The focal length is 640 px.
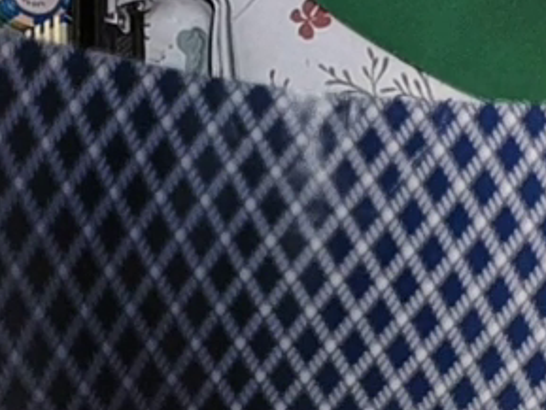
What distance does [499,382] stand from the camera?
50mm

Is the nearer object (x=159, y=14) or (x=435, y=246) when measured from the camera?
(x=435, y=246)

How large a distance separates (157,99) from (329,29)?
0.607ft

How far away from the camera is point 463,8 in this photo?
0.204 meters

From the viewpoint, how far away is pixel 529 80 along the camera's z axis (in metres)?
0.190

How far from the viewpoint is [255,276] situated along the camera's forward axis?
0.172 feet

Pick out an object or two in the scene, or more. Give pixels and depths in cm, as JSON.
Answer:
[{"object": "card pack", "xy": [295, 367], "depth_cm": 5.2}]

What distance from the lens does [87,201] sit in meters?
0.048

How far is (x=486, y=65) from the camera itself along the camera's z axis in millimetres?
197

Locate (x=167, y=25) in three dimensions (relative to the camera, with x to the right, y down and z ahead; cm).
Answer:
(-4.4, -7.3, 25.4)

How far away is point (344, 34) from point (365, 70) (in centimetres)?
1.7

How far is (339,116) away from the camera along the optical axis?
0.177ft

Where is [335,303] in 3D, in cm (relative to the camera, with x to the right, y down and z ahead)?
(0.5, 0.8, 5.2)

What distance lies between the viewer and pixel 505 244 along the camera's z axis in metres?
0.051

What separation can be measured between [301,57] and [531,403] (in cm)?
19.0

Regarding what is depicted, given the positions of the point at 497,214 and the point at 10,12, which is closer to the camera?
the point at 497,214
